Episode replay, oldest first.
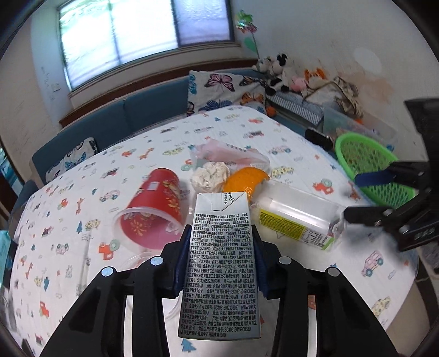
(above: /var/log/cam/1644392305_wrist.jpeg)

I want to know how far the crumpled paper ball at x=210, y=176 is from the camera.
approximately 23.3 cm
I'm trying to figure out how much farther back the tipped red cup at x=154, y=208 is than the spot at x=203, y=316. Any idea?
approximately 9.0 cm
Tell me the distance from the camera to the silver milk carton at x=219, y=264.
approximately 8.9 cm
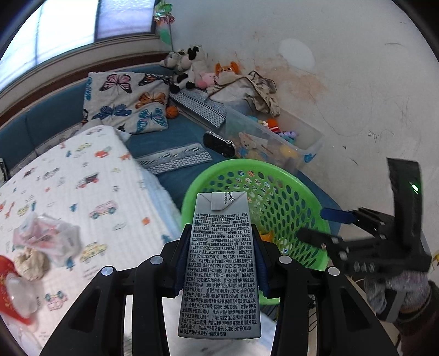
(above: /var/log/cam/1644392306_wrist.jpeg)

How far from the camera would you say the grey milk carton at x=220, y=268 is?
approximately 8.5 cm
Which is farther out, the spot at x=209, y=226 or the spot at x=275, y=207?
the spot at x=275, y=207
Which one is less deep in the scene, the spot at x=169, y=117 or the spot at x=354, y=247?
the spot at x=354, y=247
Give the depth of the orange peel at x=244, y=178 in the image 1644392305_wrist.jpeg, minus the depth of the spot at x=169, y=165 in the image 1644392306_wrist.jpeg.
-52.4 cm
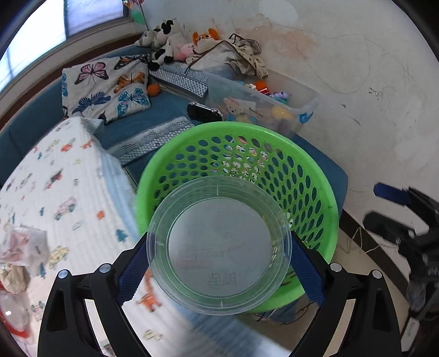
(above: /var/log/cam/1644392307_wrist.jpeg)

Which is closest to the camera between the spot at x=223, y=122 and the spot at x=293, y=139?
the spot at x=223, y=122
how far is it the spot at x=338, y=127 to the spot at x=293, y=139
approximately 23.3 cm
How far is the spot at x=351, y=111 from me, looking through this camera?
approximately 49.5 cm
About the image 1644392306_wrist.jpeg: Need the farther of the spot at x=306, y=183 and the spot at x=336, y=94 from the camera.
the spot at x=306, y=183
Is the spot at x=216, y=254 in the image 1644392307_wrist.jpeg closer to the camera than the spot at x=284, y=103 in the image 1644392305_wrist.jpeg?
yep
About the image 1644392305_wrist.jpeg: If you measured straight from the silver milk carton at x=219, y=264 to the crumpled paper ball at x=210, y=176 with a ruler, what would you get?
approximately 15.7 cm
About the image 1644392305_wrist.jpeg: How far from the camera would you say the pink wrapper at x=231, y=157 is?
approximately 25.1 cm
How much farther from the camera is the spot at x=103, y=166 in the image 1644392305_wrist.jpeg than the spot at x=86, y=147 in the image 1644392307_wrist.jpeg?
15.5 cm
